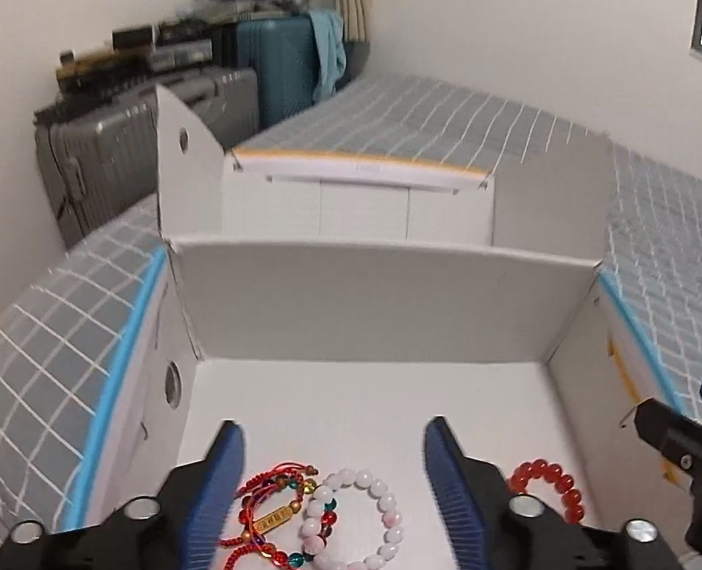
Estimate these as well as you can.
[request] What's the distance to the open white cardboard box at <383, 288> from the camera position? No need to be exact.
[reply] roughly 301 mm
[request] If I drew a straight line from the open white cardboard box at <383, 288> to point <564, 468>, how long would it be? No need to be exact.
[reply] roughly 213 mm
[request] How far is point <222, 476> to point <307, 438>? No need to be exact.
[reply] roughly 210 mm
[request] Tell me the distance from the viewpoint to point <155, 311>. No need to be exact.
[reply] roughly 231 mm
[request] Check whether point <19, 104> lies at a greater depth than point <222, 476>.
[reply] yes
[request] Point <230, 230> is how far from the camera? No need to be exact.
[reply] roughly 487 mm
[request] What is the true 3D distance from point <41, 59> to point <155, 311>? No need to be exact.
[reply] roughly 759 mm
